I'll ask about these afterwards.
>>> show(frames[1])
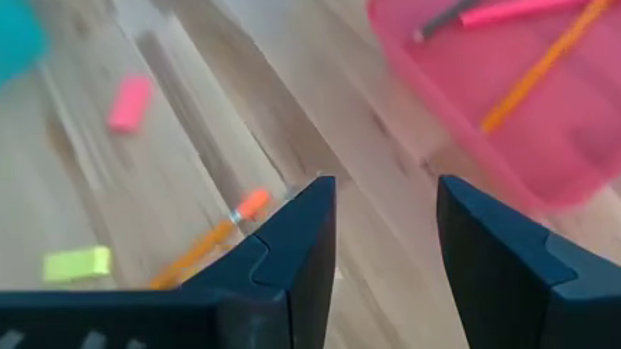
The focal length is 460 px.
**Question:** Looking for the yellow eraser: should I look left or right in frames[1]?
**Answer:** left

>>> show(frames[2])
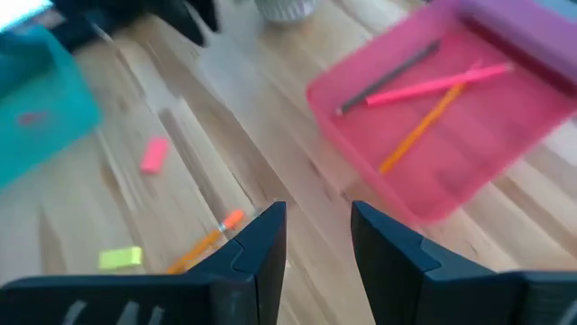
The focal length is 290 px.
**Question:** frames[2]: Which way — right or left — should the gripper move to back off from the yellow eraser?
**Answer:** right

